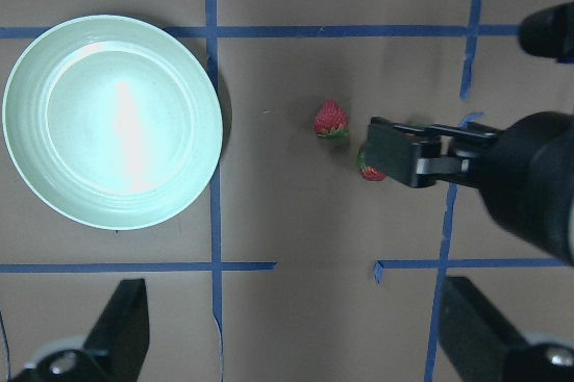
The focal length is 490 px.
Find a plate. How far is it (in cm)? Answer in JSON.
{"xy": [114, 133], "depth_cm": 46.2}
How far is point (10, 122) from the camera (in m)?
0.439
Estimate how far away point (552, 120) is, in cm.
25.0
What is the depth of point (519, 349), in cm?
10.8
